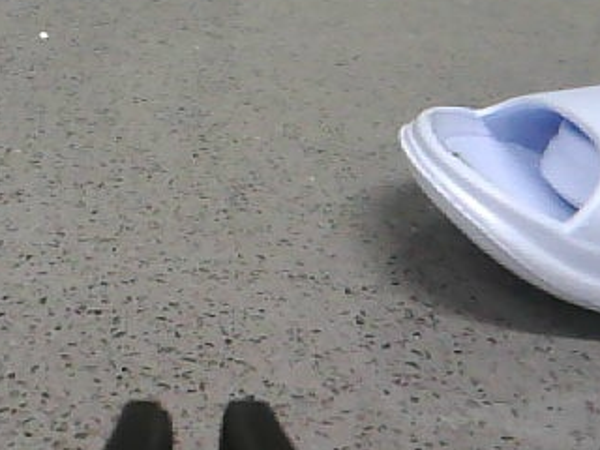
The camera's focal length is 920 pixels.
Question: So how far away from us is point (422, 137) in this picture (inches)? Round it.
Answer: 11 in

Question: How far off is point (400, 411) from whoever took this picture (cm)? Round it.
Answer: 23 cm

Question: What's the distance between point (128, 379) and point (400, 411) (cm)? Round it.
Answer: 7 cm

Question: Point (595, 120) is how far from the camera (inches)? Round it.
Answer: 11 in

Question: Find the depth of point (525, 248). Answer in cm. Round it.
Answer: 25 cm

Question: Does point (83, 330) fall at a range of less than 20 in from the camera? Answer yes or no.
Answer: yes

